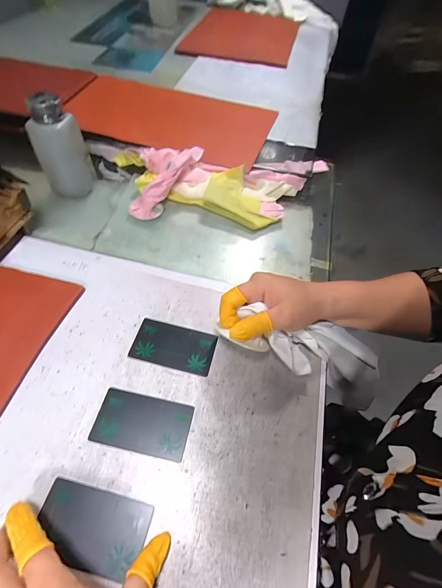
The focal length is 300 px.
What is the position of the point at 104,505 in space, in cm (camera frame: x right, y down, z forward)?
(-9.4, 17.1, 24.1)

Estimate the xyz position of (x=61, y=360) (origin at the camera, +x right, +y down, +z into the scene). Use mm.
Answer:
(-164, 69, 307)

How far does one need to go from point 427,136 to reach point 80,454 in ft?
4.914

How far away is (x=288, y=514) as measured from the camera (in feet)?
0.795

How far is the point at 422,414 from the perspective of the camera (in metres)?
0.186

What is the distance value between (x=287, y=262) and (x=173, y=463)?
27.5 cm

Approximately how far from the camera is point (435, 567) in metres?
0.135

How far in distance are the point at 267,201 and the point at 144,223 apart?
19.1cm

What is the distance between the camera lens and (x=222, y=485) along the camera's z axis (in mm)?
252

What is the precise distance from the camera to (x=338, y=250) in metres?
1.560

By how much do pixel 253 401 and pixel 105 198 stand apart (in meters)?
0.378

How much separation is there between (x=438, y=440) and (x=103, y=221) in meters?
0.442

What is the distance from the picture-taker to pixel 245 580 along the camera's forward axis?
0.721ft

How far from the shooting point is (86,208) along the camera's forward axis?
0.454m

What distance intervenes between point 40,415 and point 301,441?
9.51 inches

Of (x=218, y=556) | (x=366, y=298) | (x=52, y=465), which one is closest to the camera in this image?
(x=218, y=556)

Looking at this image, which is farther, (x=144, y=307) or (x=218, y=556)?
(x=144, y=307)

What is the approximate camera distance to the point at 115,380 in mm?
298

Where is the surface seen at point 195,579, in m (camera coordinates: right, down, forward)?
(-0.019, 0.210, 0.219)

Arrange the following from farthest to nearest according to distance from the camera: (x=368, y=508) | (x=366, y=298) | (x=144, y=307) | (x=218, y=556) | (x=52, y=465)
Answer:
(x=144, y=307)
(x=366, y=298)
(x=52, y=465)
(x=218, y=556)
(x=368, y=508)

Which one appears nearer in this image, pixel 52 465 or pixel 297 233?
pixel 52 465

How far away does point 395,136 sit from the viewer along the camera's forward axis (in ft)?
3.586

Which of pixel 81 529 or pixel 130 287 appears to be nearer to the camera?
pixel 81 529
